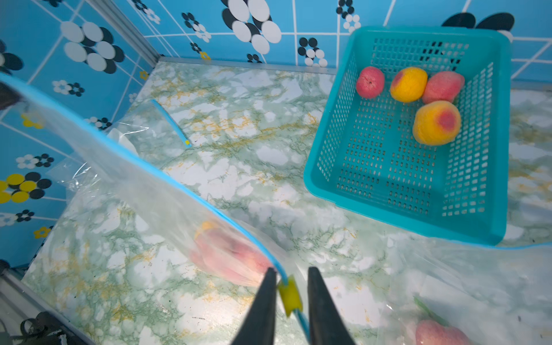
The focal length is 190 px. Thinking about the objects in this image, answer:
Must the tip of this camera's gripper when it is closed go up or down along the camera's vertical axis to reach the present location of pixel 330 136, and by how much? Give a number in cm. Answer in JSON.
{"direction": "up", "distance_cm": 10.8}

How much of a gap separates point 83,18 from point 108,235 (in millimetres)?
569

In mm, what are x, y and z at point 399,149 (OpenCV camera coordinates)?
(235, -38, 403)

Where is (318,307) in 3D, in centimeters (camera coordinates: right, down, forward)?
(1.1, 4.6, 6.8)

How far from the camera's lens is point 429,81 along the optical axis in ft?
1.265

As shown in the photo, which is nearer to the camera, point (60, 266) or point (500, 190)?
point (500, 190)

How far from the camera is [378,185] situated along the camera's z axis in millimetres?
384

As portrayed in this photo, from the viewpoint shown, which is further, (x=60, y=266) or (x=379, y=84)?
(x=60, y=266)

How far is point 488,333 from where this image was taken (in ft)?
0.923

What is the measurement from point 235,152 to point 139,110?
1.279 feet

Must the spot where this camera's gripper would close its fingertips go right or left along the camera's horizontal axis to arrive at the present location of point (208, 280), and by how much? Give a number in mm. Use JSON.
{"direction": "left", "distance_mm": 159}

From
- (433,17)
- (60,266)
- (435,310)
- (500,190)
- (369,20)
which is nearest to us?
(500,190)

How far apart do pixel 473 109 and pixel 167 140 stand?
27.33 inches

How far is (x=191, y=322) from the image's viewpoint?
36.3cm

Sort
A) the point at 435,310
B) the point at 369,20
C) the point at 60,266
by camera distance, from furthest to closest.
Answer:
the point at 60,266 > the point at 369,20 > the point at 435,310

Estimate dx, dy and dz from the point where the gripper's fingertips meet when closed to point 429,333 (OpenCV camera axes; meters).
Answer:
(0.193, 0.158, 0.166)

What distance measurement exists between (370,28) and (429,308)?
0.480 metres

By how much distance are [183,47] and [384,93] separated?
0.646 meters

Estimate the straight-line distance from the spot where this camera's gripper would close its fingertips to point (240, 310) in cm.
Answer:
33.4

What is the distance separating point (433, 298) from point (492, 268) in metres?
0.105

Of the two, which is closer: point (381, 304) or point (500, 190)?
point (500, 190)

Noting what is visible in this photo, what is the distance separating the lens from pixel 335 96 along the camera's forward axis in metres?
0.364

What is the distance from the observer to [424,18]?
1.202 ft

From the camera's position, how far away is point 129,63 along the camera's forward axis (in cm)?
66.3

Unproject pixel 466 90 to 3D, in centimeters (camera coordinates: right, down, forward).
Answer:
(34.8, -14.2, 37.3)

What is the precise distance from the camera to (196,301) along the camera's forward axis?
375 mm

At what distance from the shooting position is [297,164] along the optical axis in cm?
43.8
